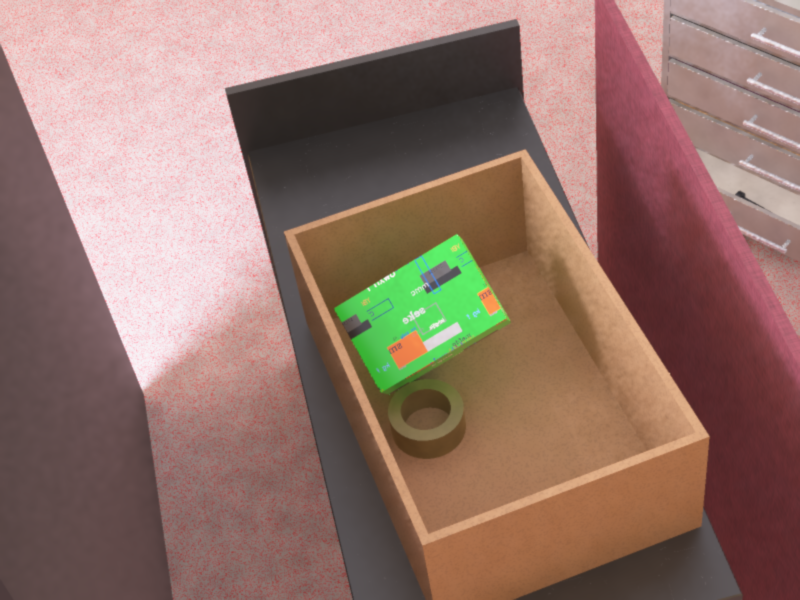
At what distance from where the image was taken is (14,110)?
235.3 cm

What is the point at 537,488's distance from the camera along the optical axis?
210.5 centimetres

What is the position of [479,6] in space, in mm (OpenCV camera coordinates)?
(212, -783, 3847)

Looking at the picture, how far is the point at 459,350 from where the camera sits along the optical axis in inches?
84.94

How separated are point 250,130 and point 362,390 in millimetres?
794

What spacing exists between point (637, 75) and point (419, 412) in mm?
701

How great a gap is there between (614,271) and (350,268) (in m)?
0.873

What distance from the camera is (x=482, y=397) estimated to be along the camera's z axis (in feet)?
7.292

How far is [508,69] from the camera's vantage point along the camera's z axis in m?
2.645

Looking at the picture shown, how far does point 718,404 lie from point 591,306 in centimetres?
42.3

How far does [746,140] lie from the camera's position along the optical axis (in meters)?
3.102

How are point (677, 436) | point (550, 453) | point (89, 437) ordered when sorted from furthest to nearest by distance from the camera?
point (89, 437)
point (550, 453)
point (677, 436)

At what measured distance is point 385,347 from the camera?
2141mm

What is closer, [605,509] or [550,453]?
[605,509]

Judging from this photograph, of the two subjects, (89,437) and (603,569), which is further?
(89,437)

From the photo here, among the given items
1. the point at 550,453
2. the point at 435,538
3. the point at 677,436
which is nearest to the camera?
the point at 435,538

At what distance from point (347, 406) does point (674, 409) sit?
0.502 m

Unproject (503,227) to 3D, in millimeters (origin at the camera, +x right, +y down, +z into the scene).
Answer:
(168, -118, 2347)

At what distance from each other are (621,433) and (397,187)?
25.68 inches

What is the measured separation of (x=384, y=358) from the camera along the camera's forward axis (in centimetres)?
213.9

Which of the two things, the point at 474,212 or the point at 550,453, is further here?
the point at 474,212

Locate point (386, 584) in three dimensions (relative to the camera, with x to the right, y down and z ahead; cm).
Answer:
(-1.9, 40.1, 203.3)

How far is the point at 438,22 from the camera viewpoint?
150.49 inches
